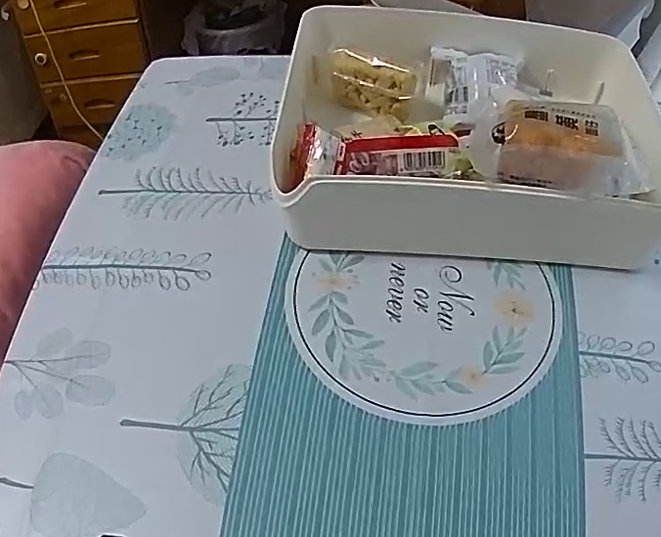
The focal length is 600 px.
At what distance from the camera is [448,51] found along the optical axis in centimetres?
55.7

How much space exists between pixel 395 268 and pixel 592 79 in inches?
12.28

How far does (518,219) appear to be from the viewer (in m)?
0.408

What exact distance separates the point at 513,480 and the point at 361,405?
0.364ft

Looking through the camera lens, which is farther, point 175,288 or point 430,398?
point 175,288

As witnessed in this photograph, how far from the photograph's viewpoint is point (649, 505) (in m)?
0.333

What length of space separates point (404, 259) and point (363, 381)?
0.108m

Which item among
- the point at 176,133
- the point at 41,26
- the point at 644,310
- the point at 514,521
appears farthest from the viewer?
the point at 41,26

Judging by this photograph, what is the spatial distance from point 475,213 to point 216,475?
245 mm

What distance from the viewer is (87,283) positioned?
0.455 meters

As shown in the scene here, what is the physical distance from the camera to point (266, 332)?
0.422 meters

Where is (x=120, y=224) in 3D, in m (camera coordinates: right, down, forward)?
(-0.178, -0.042, 0.491)

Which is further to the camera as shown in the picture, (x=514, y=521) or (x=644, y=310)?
(x=644, y=310)

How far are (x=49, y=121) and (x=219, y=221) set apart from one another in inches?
52.88

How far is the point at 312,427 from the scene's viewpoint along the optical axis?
37.7 centimetres

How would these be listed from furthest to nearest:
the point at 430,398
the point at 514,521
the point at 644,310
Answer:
the point at 644,310
the point at 430,398
the point at 514,521

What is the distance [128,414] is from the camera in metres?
0.386

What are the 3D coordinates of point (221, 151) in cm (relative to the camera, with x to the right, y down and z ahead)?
(-10.0, -10.9, 54.0)

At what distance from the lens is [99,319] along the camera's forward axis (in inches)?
17.07

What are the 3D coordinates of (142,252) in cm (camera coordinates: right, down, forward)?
(-15.2, -1.6, 47.1)

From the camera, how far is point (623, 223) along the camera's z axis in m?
0.399

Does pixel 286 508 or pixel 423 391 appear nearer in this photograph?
pixel 286 508

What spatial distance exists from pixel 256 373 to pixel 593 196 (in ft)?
0.848
